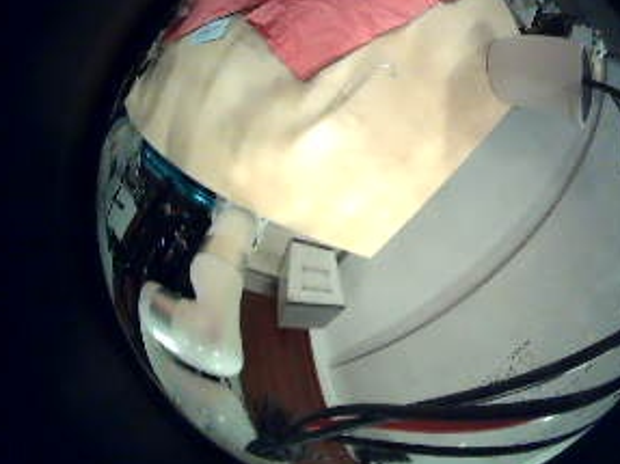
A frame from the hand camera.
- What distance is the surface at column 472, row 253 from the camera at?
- I'd say 460 millimetres.
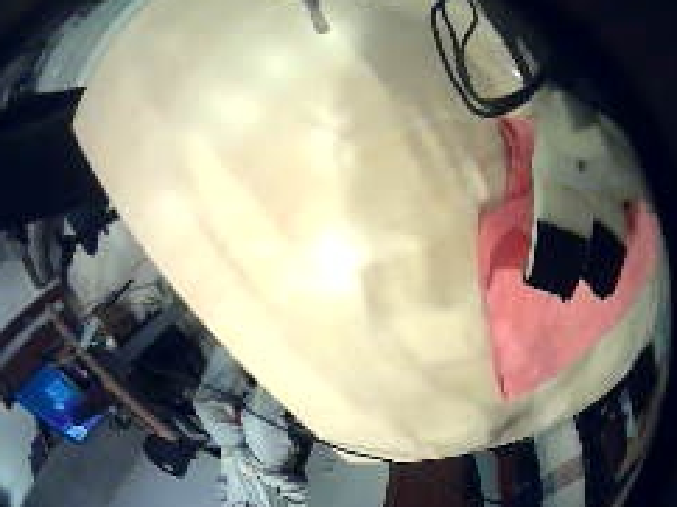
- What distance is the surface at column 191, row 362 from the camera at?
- I'd say 1363 millimetres.
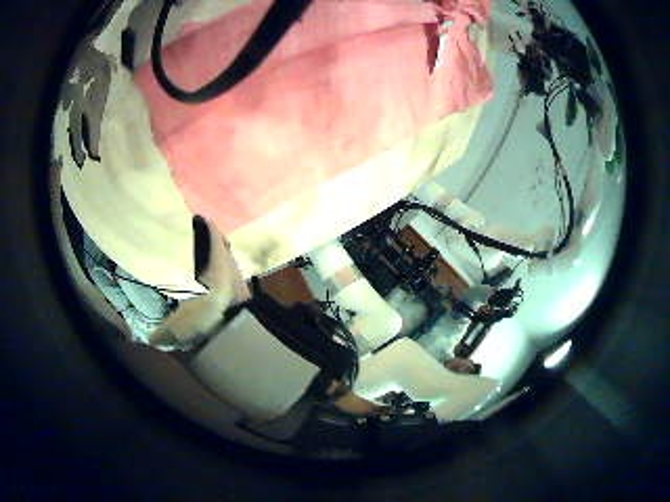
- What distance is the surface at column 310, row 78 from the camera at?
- I'd say 123 millimetres.
